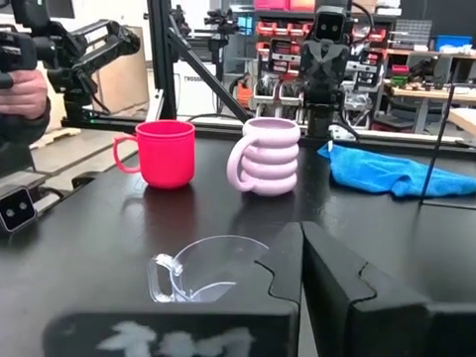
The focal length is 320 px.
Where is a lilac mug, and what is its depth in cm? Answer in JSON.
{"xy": [265, 150], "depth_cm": 45.7}
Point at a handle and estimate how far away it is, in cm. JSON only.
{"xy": [243, 186], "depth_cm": 45.7}
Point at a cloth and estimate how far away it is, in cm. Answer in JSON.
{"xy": [369, 172], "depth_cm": 55.5}
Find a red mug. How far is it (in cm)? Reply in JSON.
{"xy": [164, 138], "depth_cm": 45.5}
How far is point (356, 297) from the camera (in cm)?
5.7
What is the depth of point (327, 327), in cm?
7.2
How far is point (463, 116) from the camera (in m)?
0.390
